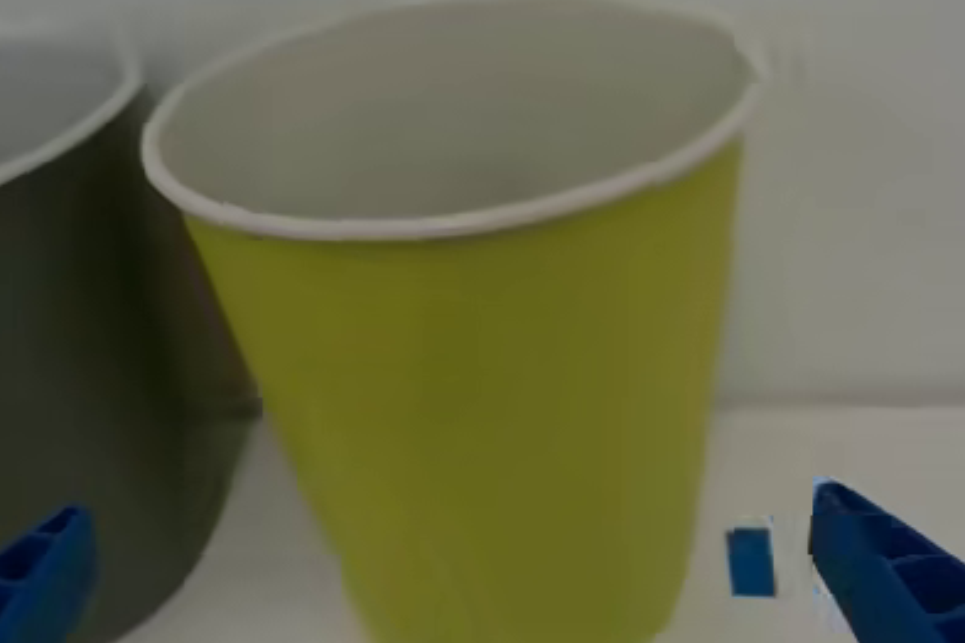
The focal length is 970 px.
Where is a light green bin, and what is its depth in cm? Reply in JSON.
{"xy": [482, 413], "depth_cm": 28.9}
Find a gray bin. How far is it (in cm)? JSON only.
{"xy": [6, 315], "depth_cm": 32.6}
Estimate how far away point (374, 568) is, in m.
0.355
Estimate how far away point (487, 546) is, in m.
0.326
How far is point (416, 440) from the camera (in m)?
0.299
